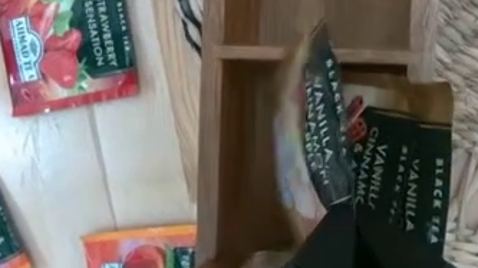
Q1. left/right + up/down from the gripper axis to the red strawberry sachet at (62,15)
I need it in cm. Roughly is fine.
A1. Left: 13cm, up: 3cm.

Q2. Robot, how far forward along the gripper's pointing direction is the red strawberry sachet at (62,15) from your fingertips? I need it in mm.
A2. ~142mm.

